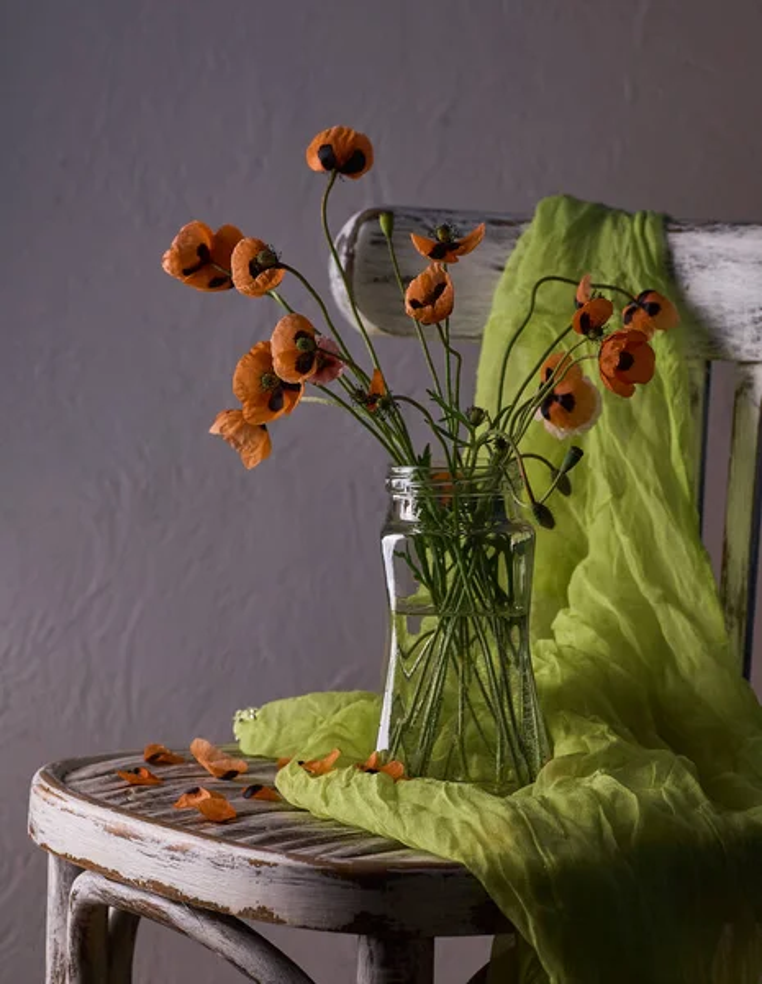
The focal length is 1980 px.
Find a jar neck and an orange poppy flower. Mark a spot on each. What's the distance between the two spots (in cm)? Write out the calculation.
Jar neck: at (454, 494), depth ≈ 105.6 cm
Orange poppy flower: at (263, 387), depth ≈ 104.1 cm
Difference across the image ≈ 11.6 cm
Depth difference = 105.6 - 104.1 = 1.5 cm
Straight-line distance = √(difference across the image² + depth difference²) = √(11.6² + 1.5²) = 11.7 cm
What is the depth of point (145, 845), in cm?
102.3
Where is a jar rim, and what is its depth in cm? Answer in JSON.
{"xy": [449, 482], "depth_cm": 105.8}
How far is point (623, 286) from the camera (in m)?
1.32
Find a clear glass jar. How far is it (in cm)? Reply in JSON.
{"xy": [459, 628], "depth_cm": 107.2}
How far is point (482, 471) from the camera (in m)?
1.07
